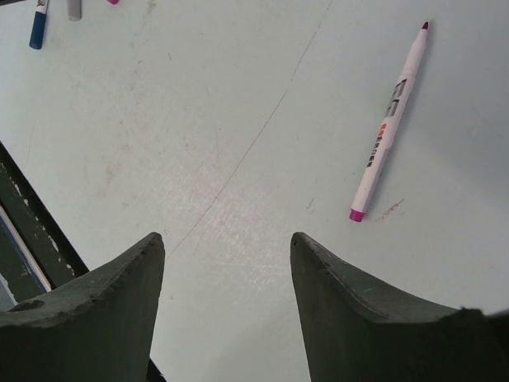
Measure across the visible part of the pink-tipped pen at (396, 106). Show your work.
True span ≈ 13.4 cm
Edge pixels: (354, 221), (428, 23)
Span in the image = sqrt((428 - 354)^2 + (221 - 23)^2) = 211 px
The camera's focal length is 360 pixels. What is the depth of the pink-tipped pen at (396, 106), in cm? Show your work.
Depth = focal length * true span / span in the image = 360 * 13.4 / 211 = 22.9 cm
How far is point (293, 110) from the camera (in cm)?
27.2
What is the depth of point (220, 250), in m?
0.31
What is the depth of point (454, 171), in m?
0.22
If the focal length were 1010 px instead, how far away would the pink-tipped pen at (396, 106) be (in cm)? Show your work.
Depth = focal length * true span / span in the image = 1010 * 13.4 / 211 = 64.1 cm
